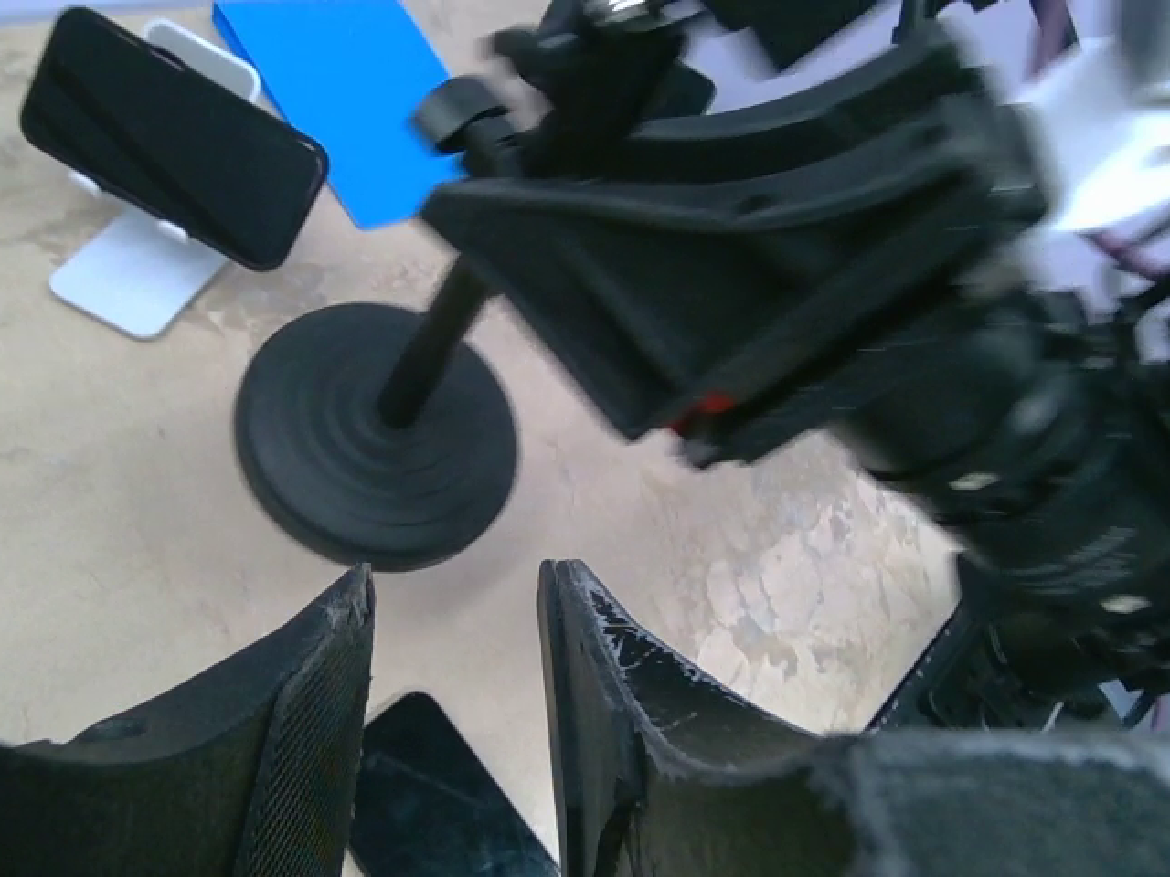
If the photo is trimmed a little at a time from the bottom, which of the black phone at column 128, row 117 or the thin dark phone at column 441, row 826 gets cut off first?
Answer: The thin dark phone
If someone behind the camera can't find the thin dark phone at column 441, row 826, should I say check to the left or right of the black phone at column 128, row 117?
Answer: Right
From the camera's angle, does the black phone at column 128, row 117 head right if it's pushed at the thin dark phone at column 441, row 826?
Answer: Yes
